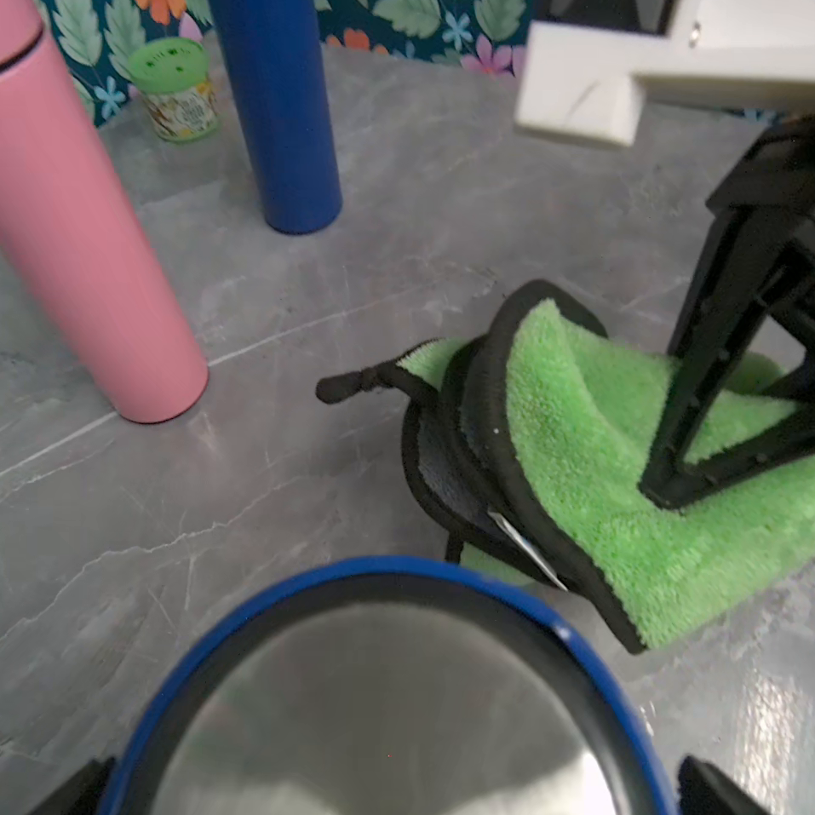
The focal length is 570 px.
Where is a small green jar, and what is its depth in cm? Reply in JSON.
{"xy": [170, 63], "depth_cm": 51.2}
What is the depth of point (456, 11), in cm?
57.8
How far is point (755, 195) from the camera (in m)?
0.147
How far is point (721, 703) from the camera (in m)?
0.265
